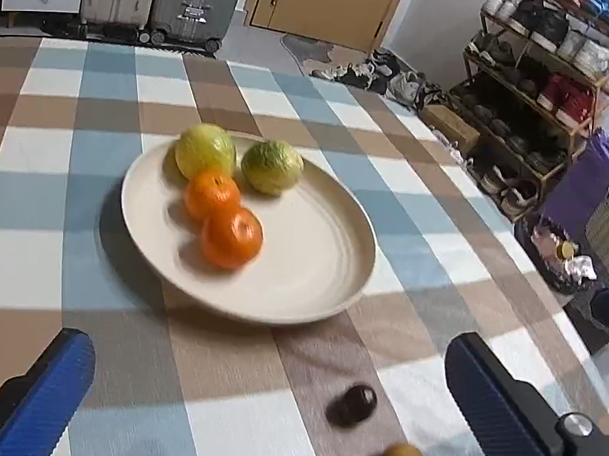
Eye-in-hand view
20 millimetres: is the orange @ (232, 234) wider than that? Write 1 for yes and 0 for no.
1

What's farther from the viewpoint: the orange @ (232, 234) or the cream plate @ (316, 258)?
The cream plate.

